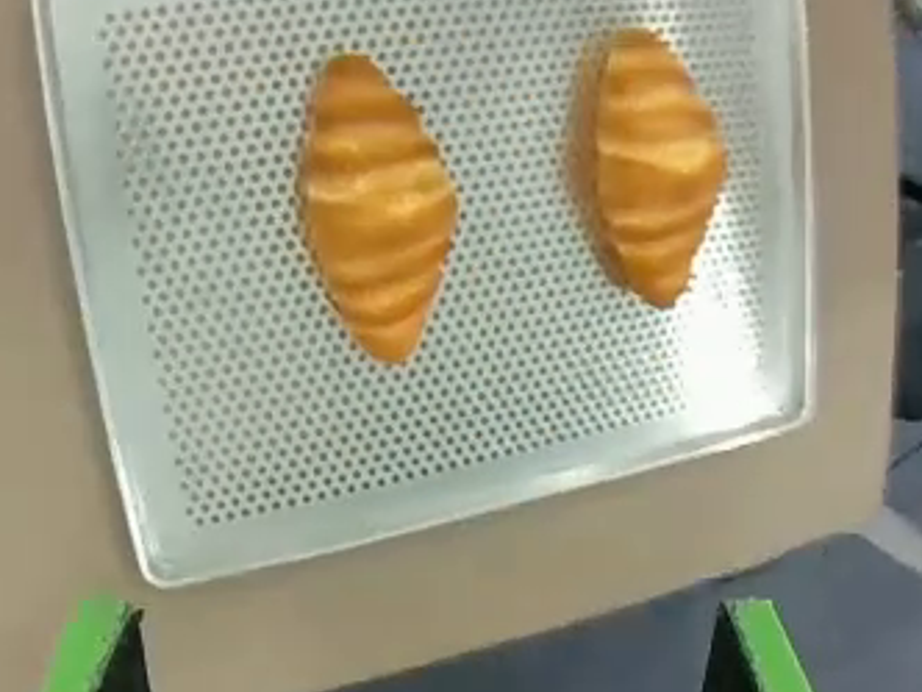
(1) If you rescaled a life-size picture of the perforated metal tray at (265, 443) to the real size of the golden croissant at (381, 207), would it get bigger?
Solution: no
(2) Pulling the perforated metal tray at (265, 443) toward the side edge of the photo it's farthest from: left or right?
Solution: right
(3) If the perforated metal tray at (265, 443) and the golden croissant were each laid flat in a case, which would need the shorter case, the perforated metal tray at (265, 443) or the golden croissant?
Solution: the golden croissant
